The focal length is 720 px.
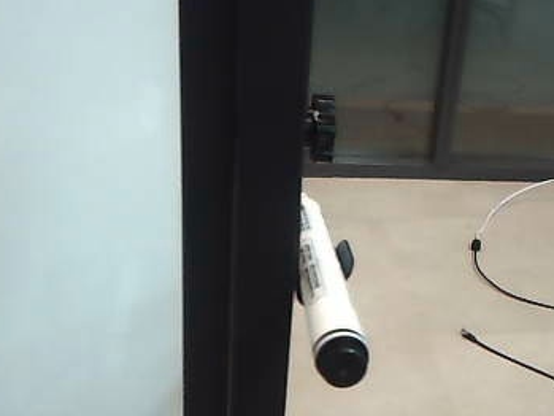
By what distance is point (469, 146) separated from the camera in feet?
7.78

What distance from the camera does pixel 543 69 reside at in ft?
7.49

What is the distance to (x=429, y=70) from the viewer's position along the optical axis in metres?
2.27

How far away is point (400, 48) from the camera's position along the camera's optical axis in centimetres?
223.0

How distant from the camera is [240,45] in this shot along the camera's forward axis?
0.20 meters

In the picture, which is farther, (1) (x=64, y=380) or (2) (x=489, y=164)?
(2) (x=489, y=164)

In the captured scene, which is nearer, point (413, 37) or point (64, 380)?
point (64, 380)

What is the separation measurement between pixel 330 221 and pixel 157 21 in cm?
193.9

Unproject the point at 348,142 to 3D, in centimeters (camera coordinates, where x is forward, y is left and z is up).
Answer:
(234.1, -23.1, 21.4)

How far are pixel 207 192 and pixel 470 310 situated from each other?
5.285ft

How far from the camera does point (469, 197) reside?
2.35 metres

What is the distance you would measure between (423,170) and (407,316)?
80.5 centimetres

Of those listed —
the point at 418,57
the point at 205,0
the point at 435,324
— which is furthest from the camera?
the point at 418,57

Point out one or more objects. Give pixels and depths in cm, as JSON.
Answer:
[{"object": "whiteboard", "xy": [11, 208], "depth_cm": 23.4}, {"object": "pen", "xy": [329, 305], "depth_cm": 21.2}]

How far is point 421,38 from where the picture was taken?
2.22 m

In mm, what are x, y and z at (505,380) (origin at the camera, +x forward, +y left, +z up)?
(1491, -488, -370)

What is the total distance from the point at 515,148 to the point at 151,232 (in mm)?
2322

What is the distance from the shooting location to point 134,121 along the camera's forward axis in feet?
0.73
